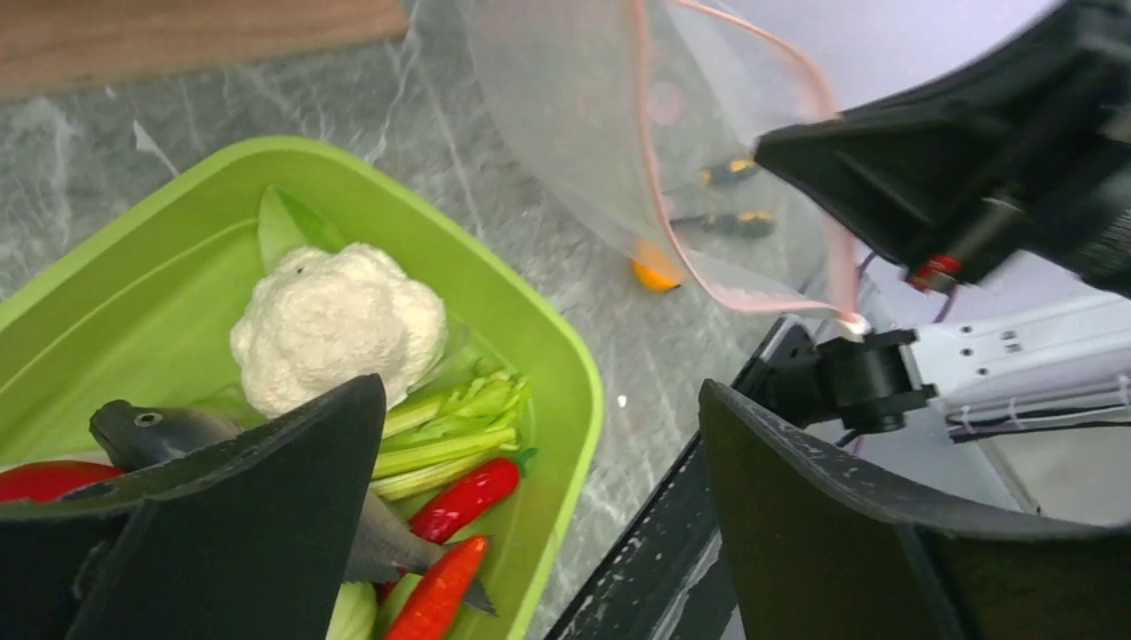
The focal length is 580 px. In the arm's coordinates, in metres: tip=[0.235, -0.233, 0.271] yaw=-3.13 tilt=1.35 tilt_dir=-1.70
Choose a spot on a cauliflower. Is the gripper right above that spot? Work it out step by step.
Cauliflower: pixel (339, 323)
Spot straight below the gripper: (333, 495)
Error right in the picture ≈ -0.027 m
Error up in the picture ≈ 0.077 m
Picture right, in the arm's axes = (cos(yaw), sin(yaw)) = (cos(-3.13), sin(-3.13)) = (-1.000, -0.012)
Picture up, in the arm's axes = (-sin(yaw), cos(yaw)) = (0.012, -1.000)
Move = error right · picture right + error up · picture up = -0.027 · (-1.000, -0.012) + 0.077 · (0.012, -1.000) = (0.028, -0.077) m
Target = tip + move = (0.235, -0.233) + (0.028, -0.077) = (0.263, -0.310) m
Distance to move = √(0.028² + (-0.077)²) = 0.082 m
Lined up (within 0.02 m)? 0.082 ≥ 0.02, so no
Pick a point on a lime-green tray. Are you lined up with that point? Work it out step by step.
Lime-green tray: pixel (115, 326)
Spot straight below the gripper: (333, 495)
Error right in the picture ≈ -0.129 m
Error up in the picture ≈ 0.076 m
Picture right, in the arm's axes = (cos(yaw), sin(yaw)) = (cos(-3.13), sin(-3.13)) = (-1.000, -0.012)
Picture up, in the arm's axes = (-sin(yaw), cos(yaw)) = (0.012, -1.000)
Move = error right · picture right + error up · picture up = -0.129 · (-1.000, -0.012) + 0.076 · (0.012, -1.000) = (0.130, -0.074) m
Target = tip + move = (0.235, -0.233) + (0.130, -0.074) = (0.365, -0.307) m
Distance to move = √(0.130² + (-0.074)²) = 0.150 m
Lined up (within 0.02 m)? 0.150 ≥ 0.02, so no
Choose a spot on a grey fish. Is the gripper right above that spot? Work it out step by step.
Grey fish: pixel (147, 436)
Spot straight below the gripper: (333, 495)
Error right in the picture ≈ -0.096 m
Error up in the picture ≈ 0.009 m
Picture right, in the arm's axes = (cos(yaw), sin(yaw)) = (cos(-3.13), sin(-3.13)) = (-1.000, -0.012)
Picture up, in the arm's axes = (-sin(yaw), cos(yaw)) = (0.012, -1.000)
Move = error right · picture right + error up · picture up = -0.096 · (-1.000, -0.012) + 0.009 · (0.012, -1.000) = (0.096, -0.008) m
Target = tip + move = (0.235, -0.233) + (0.096, -0.008) = (0.331, -0.241) m
Distance to move = √(0.096² + (-0.008)²) = 0.096 m
Lined up (within 0.02 m)? 0.096 ≥ 0.02, so no
